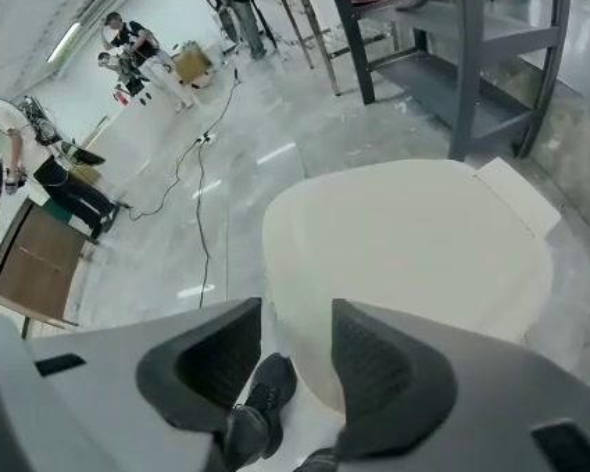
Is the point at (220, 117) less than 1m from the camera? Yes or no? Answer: No
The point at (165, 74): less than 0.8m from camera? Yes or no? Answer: No
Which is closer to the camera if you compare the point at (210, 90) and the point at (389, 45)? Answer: The point at (389, 45)
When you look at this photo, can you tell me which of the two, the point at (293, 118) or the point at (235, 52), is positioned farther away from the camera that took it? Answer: The point at (235, 52)
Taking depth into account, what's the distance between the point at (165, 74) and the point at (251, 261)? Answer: 2.84m
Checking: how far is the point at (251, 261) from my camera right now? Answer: 0.77m
